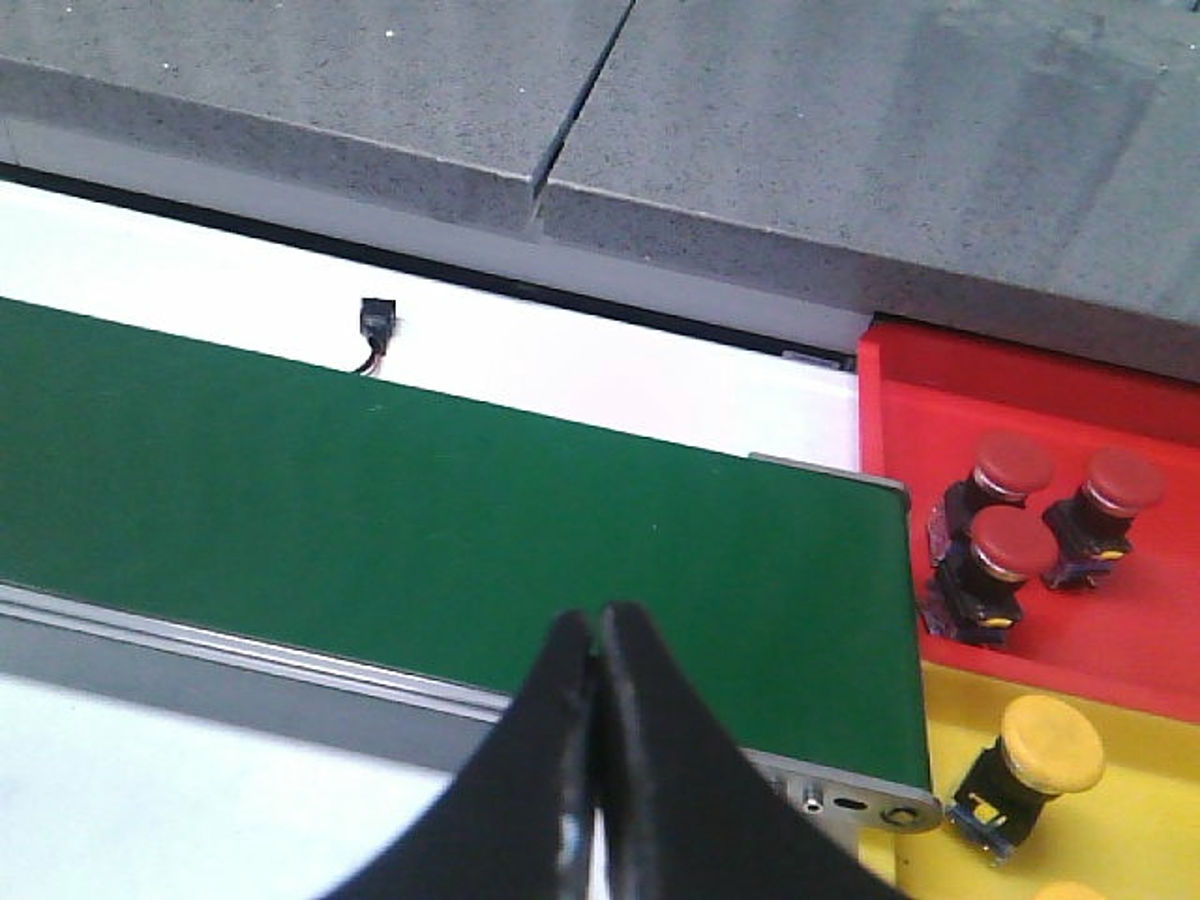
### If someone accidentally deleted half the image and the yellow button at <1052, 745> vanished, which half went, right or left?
right

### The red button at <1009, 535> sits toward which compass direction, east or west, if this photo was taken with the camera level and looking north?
east

